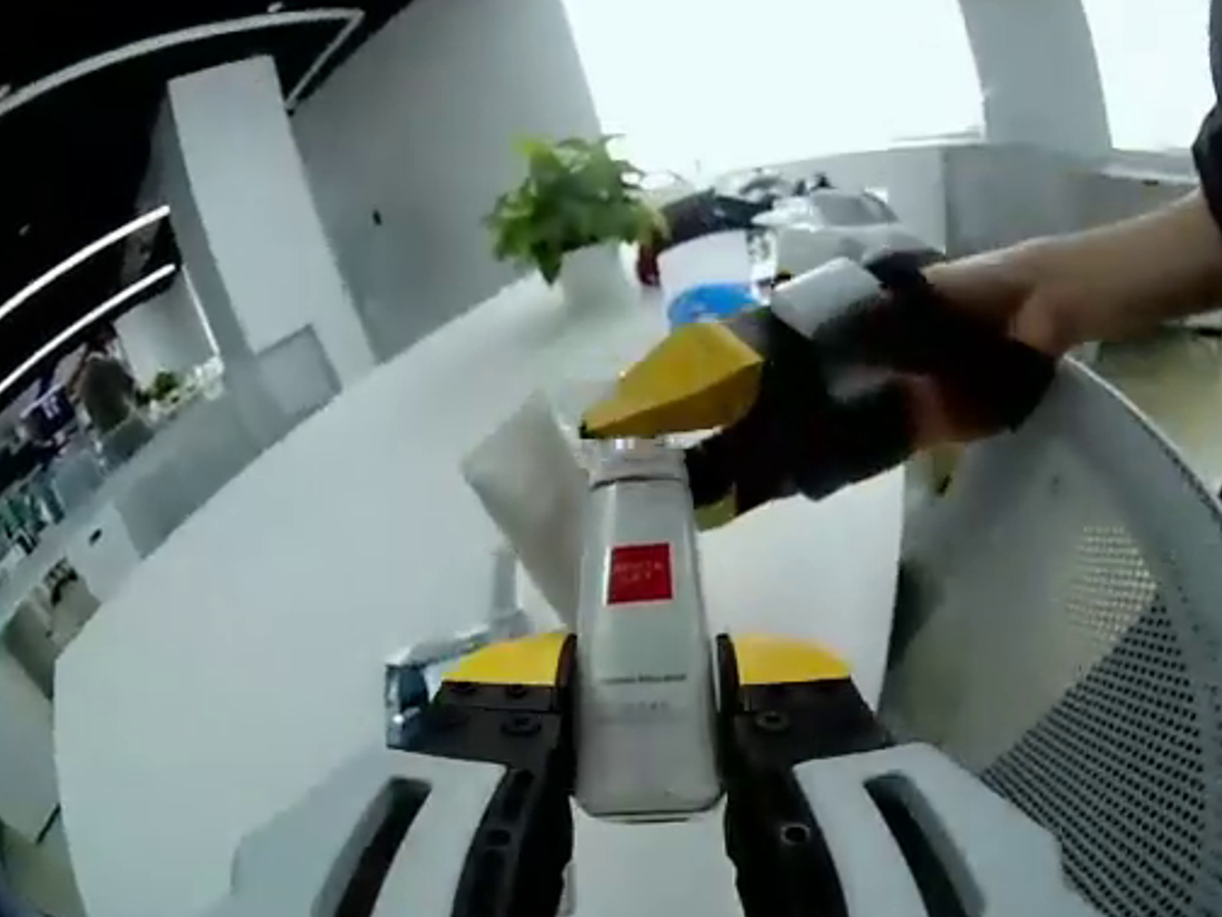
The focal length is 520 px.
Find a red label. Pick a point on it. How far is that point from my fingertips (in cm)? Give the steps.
Where the fingertips would meet: at (620, 612), depth ≈ 12.4 cm
Red label: at (638, 573), depth ≈ 10.6 cm
Forward = object depth - fingertip depth = 10.6 - 12.4 = -1.8 cm
Right of the fingertips ≈ 0.4 cm
Down from the fingertips ≈ -1.7 cm
Straight-line distance = sqrt(forward^2 + right^2 + down^2) = sqrt((-1.8)^2 + 0.4^2 + (-1.7)^2) = 2.5 cm
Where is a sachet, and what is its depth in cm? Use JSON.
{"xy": [420, 673], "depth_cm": 31.7}
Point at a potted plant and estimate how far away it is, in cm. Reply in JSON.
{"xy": [573, 195], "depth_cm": 91.4}
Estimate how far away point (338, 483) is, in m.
0.648
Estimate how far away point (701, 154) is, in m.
1.990
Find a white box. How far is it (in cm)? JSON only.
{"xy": [529, 486], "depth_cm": 19.4}
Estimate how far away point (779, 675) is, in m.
0.082
